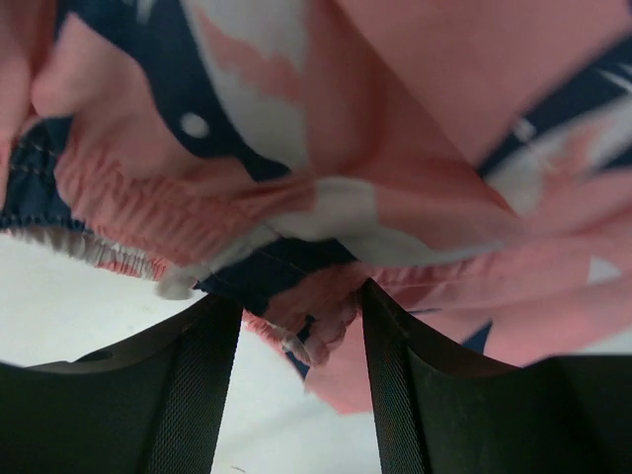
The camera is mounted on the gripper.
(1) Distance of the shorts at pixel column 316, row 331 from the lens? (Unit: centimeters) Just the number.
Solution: 14.2
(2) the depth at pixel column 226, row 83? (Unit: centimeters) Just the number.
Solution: 9.3
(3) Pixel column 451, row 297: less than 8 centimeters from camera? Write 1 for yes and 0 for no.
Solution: 0
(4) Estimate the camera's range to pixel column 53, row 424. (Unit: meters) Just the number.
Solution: 0.046
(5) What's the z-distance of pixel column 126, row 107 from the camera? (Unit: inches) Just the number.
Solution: 3.9
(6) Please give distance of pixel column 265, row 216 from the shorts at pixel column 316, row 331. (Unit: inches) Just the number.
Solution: 2.0
